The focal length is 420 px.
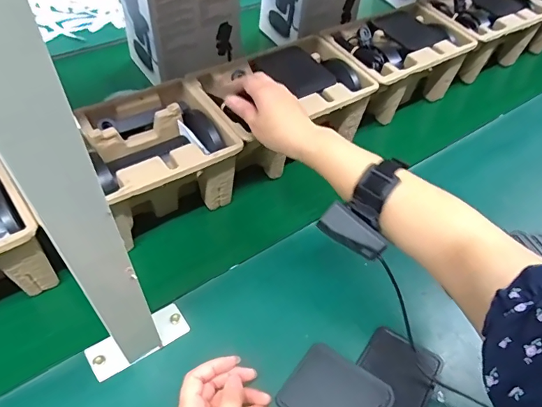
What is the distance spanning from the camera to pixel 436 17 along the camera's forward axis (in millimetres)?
734

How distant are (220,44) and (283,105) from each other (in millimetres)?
306

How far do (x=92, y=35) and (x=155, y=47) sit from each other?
0.688 feet

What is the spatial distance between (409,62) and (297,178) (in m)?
0.251

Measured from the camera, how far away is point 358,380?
1.341 ft

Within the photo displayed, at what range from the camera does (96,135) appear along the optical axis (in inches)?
19.38

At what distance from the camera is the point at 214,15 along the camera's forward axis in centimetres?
68.5

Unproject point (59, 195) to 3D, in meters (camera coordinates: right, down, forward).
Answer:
(-0.118, -0.003, 0.247)

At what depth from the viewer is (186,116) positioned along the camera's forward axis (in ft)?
1.782

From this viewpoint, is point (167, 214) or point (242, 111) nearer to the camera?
point (242, 111)

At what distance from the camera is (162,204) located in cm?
54.4

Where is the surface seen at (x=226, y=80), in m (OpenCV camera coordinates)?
(-0.057, -0.161, 0.593)

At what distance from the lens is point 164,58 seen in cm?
68.2

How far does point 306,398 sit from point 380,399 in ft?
0.241

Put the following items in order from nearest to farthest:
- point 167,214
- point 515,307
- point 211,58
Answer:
1. point 515,307
2. point 167,214
3. point 211,58

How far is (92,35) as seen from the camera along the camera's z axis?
2.632ft

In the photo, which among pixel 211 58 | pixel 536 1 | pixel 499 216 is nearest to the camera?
pixel 499 216

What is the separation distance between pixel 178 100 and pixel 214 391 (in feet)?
1.182

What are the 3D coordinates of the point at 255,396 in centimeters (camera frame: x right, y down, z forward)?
(-1.4, 18.2, 37.8)

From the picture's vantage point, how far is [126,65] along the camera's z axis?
0.781 metres

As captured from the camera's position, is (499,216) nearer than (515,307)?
No

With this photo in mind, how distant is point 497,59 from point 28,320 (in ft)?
3.080

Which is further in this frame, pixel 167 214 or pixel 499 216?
pixel 499 216
